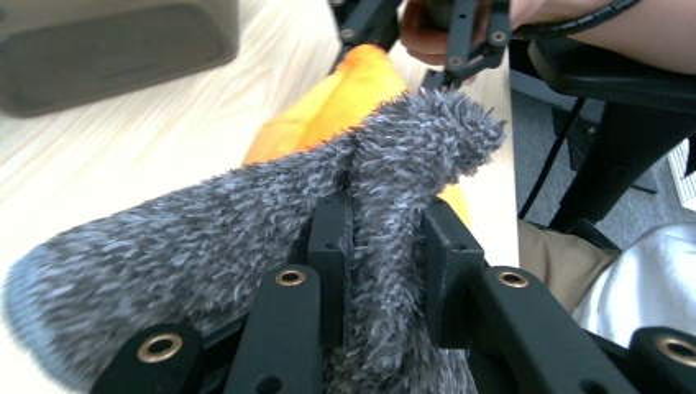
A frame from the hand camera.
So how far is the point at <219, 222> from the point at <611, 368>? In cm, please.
roughly 8.5 centimetres
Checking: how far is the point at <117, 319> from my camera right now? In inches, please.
roughly 3.2 inches
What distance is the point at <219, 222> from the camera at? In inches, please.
roughly 3.7 inches
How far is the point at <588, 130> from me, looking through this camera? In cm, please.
roughly 136.5 centimetres
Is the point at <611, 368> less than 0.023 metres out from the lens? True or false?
false
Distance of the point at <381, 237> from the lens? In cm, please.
roughly 8.7 centimetres
